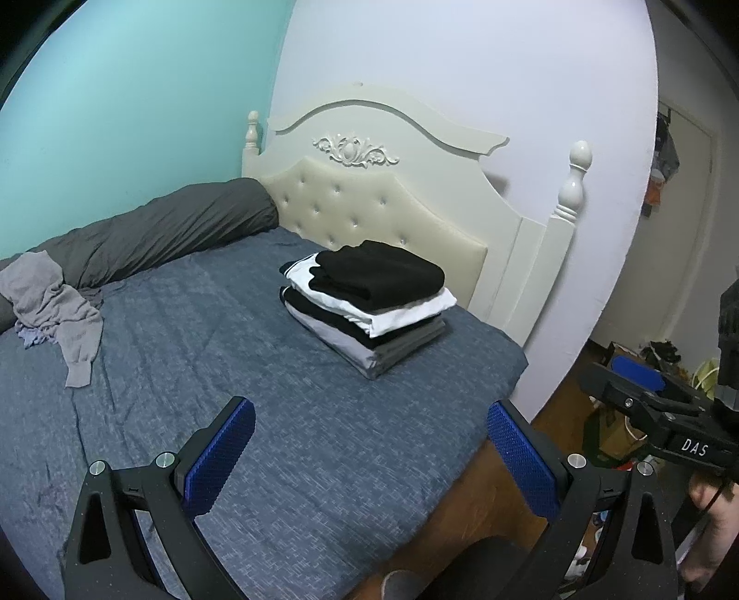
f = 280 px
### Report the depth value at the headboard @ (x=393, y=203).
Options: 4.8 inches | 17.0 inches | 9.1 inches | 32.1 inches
32.1 inches

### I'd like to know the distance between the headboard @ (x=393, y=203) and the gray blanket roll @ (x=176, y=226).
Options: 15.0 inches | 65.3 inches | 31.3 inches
31.3 inches

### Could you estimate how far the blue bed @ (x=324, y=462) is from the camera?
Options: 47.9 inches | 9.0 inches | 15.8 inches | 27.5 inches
15.8 inches

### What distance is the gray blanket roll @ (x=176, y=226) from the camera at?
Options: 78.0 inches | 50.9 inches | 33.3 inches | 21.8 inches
33.3 inches

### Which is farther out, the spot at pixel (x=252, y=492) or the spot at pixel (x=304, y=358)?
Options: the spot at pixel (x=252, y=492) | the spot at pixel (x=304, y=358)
the spot at pixel (x=304, y=358)

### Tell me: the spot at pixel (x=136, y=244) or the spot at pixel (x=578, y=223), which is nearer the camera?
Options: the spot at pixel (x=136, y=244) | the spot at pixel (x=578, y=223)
the spot at pixel (x=578, y=223)

